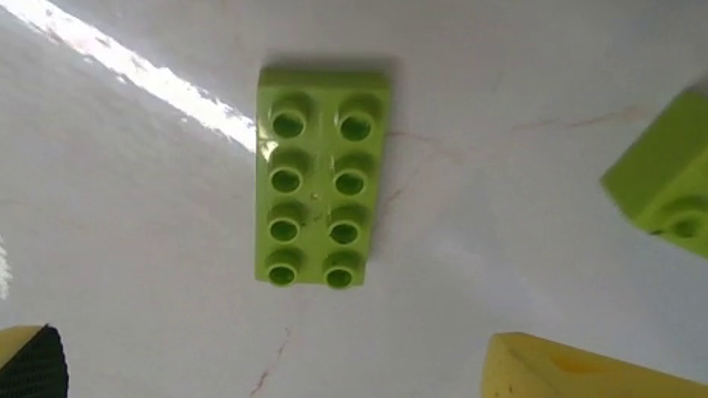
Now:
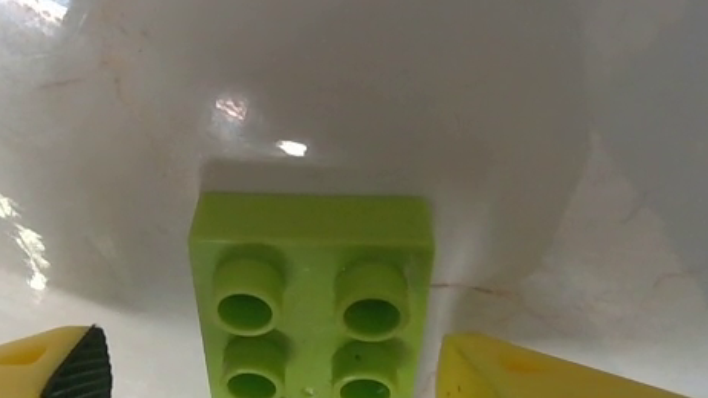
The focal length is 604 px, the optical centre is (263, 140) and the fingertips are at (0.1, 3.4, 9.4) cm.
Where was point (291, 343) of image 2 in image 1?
[310, 158]
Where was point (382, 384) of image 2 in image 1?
[360, 178]
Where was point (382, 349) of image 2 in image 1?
[361, 158]
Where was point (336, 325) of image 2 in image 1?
[336, 143]
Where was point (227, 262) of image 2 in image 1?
[278, 103]
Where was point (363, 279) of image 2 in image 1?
[353, 109]
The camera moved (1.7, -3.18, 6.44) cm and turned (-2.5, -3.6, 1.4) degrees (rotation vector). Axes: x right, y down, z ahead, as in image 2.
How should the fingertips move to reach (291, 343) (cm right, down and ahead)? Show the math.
Match in image 1: (310, 158)
Lens distortion: small
With the camera's turn undone = (310, 158) rotated by (2.5, 3.6, -1.4) degrees = (349, 130)
Shift in y = 130 - 343 = -213 px
Pixels from centre = 130 - 140 = -10 px
Depth = (focal length * move down - pixels from centre * move ahead) / shift = (604 * (-3.18) - (-10) * 6.44) / (-213) = (-1920.72 - (-64.4)) / (-213) = -1856.32 / (-213) = 8.7 cm
Right of the camera = (x - centre x) * depth / focal length = (291 - 263) * 8.7 / 604 = 0.4 cm
Down from the camera = (y - centre y) * depth / focal length = (343 - 140) * 8.7 / 604 = 2.9 cm
From the fingertips = (right, down, depth) - fingertips = (0.4, 2.9, 8.7) - (0.1, 3.4, 9.4) = (0.3, -0.5, -0.7) cm
Between the fingers? yes
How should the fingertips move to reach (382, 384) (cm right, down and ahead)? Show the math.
Match in image 1: (360, 178)
Lens distortion: small
With the camera's turn undone = (360, 178) rotated by (2.5, 3.6, -1.4) degrees = (400, 149)
Shift in y = 149 - 384 = -235 px
Pixels from centre = 149 - 140 = 9 px
Depth = (focal length * move down - pixels from centre * move ahead) / shift = (604 * (-3.18) - 9 * 6.44) / (-235) = (-1920.72 - 57.96) / (-235) = -1978.68 / (-235) = 8.4 cm
Right of the camera = (x - centre x) * depth / focal length = (382 - 263) * 8.4 / 604 = 1.7 cm
Down from the camera = (y - centre y) * depth / focal length = (384 - 140) * 8.4 / 604 = 3.4 cm
From the fingertips = (right, down, depth) - fingertips = (1.7, 3.4, 8.4) - (0.1, 3.4, 9.4) = (1.6, 0.0, -1.0) cm
Between the fingers? yes
